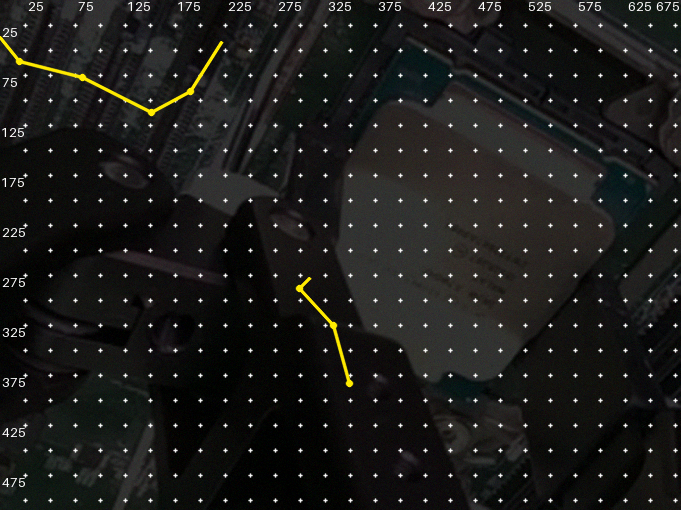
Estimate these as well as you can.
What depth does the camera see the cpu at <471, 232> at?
0.143 m
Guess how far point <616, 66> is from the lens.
0.138 m
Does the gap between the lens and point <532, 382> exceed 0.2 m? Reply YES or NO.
NO
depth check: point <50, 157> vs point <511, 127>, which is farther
Point <511, 127>
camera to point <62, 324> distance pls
0.105 m
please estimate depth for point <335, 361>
0.086 m
